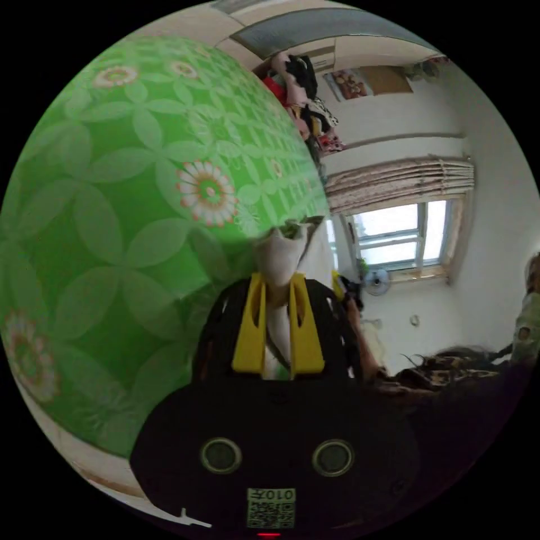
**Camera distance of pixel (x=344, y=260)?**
3.309 m

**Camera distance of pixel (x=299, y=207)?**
0.519 m

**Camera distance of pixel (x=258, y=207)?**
0.306 m

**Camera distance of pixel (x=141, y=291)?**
0.120 m

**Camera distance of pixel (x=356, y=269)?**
3.349 m

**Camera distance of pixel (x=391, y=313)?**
3.088 m

